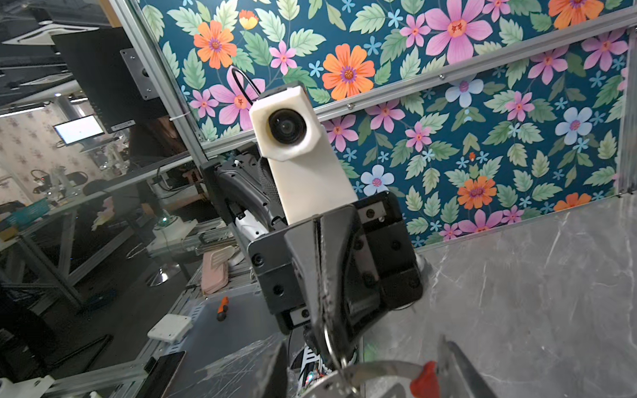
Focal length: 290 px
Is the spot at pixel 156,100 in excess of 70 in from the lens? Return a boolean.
false
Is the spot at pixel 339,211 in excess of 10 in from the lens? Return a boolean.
false
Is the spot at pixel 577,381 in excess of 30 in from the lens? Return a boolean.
false
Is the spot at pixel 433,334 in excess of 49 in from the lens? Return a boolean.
false
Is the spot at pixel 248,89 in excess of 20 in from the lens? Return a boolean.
true
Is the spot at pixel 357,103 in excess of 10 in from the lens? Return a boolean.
true
